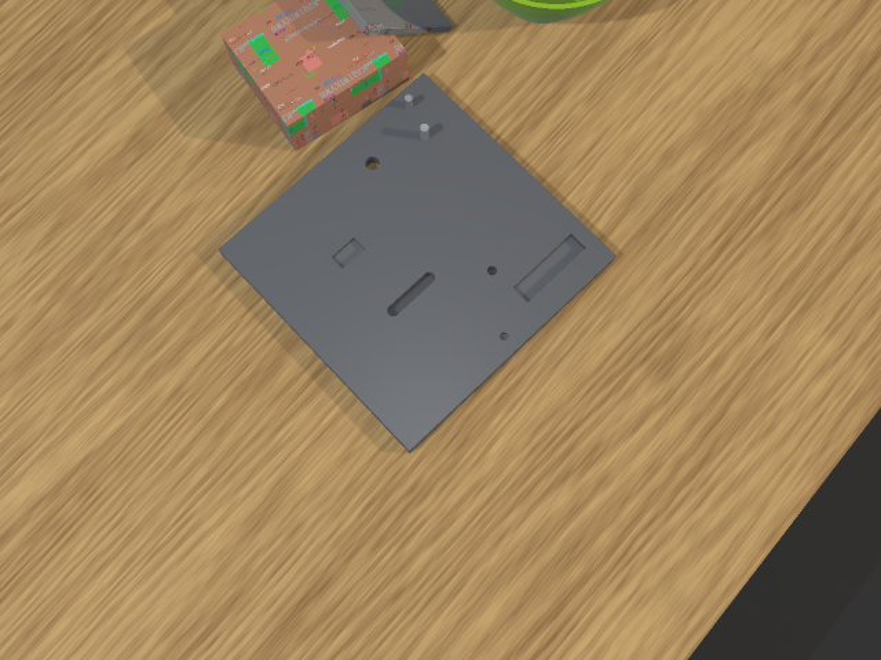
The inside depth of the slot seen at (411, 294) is 0.7 centimeters.
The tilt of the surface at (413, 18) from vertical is 49°.
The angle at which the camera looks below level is 76°.
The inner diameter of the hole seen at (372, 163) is 0.9 centimeters.
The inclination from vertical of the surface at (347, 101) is 0°.
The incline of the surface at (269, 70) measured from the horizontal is 0°.
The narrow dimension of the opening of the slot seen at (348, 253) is 1.0 centimeters.
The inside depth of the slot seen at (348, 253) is 0.3 centimeters.
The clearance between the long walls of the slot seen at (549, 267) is 1.3 centimeters.
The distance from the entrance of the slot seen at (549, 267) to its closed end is 0.4 centimeters.
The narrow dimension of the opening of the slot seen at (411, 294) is 0.7 centimeters.
